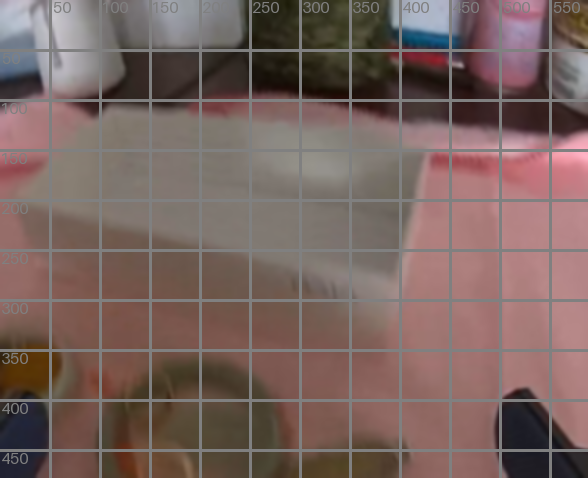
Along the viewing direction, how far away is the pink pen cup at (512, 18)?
~359 millimeters

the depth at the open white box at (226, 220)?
~275 millimeters

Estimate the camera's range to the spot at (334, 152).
~274 millimeters

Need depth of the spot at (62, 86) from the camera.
~407 millimeters

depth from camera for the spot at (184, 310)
~242 millimeters

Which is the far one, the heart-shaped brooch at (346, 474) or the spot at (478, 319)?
The spot at (478, 319)

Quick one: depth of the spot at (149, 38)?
~490 millimeters

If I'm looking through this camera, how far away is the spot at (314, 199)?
~285 millimeters

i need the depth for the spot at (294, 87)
~408 millimeters

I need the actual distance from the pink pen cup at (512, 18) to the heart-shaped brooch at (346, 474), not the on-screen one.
~342 millimeters

